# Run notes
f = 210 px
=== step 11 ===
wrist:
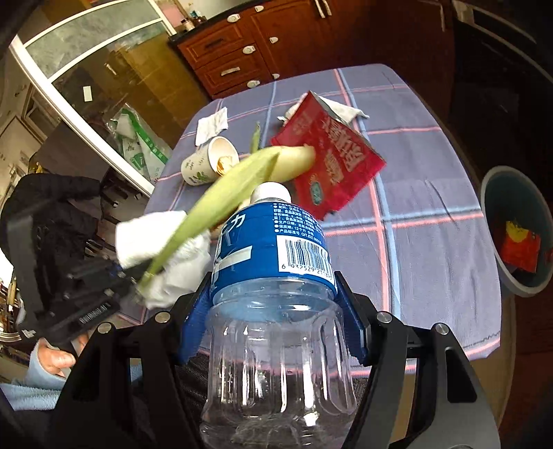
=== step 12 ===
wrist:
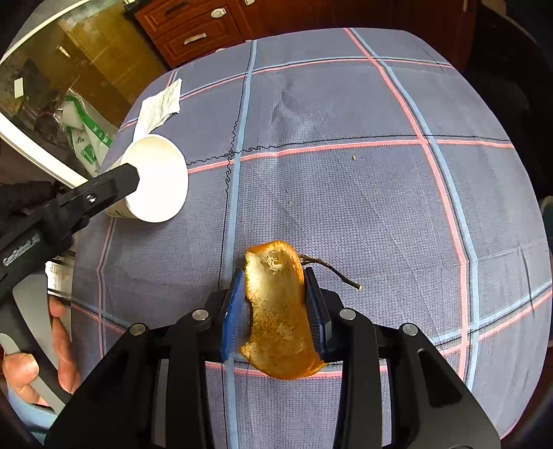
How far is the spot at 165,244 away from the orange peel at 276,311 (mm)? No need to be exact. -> 112 mm
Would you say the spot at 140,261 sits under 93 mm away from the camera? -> No
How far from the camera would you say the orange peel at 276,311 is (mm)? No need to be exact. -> 106 mm
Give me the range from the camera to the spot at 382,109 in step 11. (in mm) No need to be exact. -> 296 mm
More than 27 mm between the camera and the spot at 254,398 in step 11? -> Yes
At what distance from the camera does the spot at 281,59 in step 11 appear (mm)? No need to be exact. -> 913 mm
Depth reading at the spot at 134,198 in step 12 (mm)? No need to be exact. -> 125 mm
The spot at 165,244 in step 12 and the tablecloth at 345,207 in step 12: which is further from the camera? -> The spot at 165,244 in step 12
